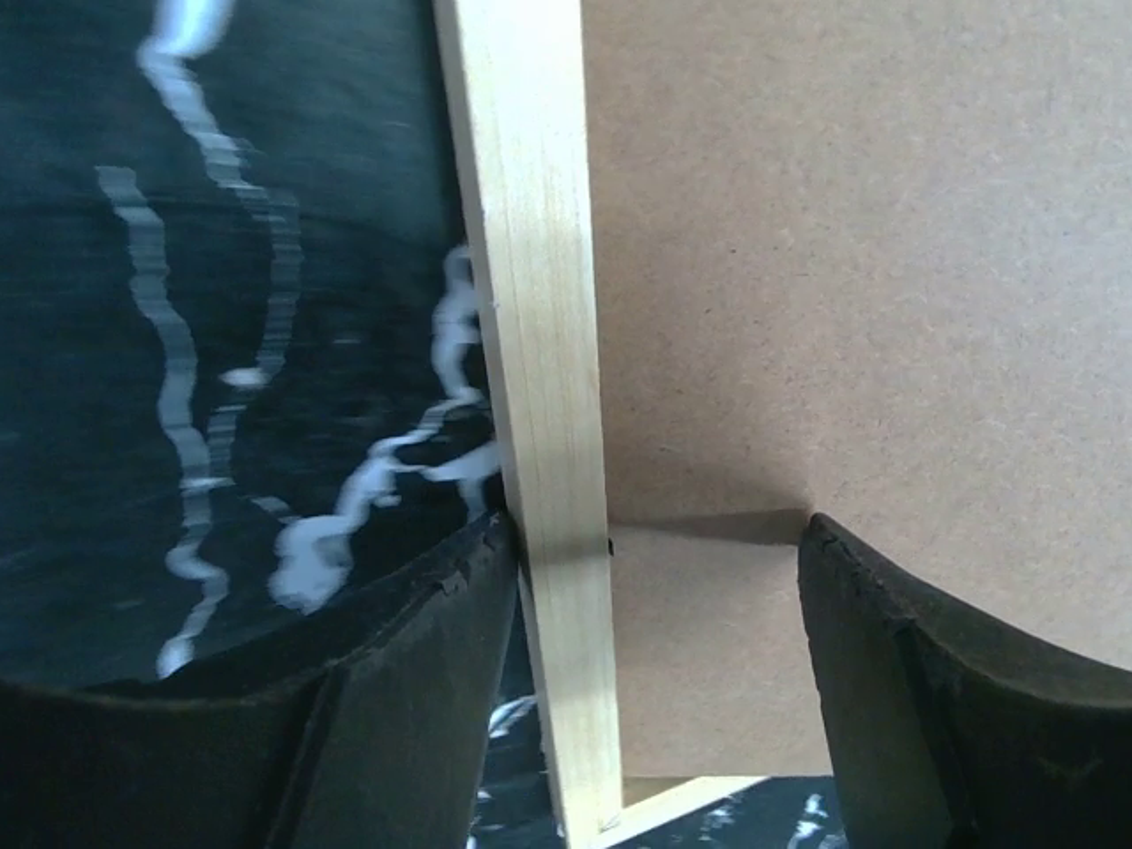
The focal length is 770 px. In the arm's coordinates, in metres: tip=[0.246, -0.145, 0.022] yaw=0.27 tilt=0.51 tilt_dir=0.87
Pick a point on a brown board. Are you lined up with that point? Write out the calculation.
Brown board: at (1014, 234)
Spot straight below the gripper: (638, 501)
Gap right in the picture ≈ 0.078 m
Gap up in the picture ≈ 0.047 m
Picture right, in the arm's axes = (cos(yaw), sin(yaw)) = (cos(0.27), sin(0.27)) = (0.964, 0.267)
Picture up, in the arm's axes = (-sin(yaw), cos(yaw)) = (-0.267, 0.964)
Move = gap right · picture right + gap up · picture up = 0.078 · (0.964, 0.267) + 0.047 · (-0.267, 0.964) = (0.063, 0.066) m
New position = tip + move = (0.246, -0.145) + (0.063, 0.066) = (0.309, -0.079) m
Length of the move = √(0.063² + 0.066²) = 0.091 m
Lined up (within 0.02 m)? 0.091 ≥ 0.02, so no
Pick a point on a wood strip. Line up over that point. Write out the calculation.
Wood strip: at (510, 39)
Spot straight below the gripper: (638, 501)
Gap right in the picture ≈ -0.017 m
Gap up in the picture ≈ 0.085 m
Picture right, in the arm's axes = (cos(yaw), sin(yaw)) = (cos(0.27), sin(0.27)) = (0.964, 0.267)
Picture up, in the arm's axes = (-sin(yaw), cos(yaw)) = (-0.267, 0.964)
Move = gap right · picture right + gap up · picture up = -0.017 · (0.964, 0.267) + 0.085 · (-0.267, 0.964) = (-0.039, 0.077) m
New position = tip + move = (0.246, -0.145) + (-0.039, 0.077) = (0.207, -0.068) m
Length of the move = √((-0.039)² + 0.077²) = 0.086 m
Lined up already (within 0.02 m)? 0.086 ≥ 0.02, so no
